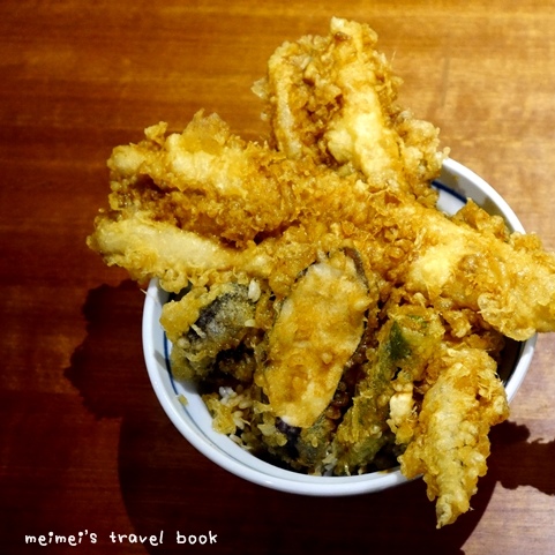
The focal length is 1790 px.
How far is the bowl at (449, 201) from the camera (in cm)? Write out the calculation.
Edges: (150, 385), (525, 230)
Actual size ~ 16.4 cm
Apparent size = sqrt((525 - 150)**2 + (385 - 230)**2) = 406 px
Depth = focal length * actual size / apparent size = 1790 * 16.4 / 406 = 72.3 cm
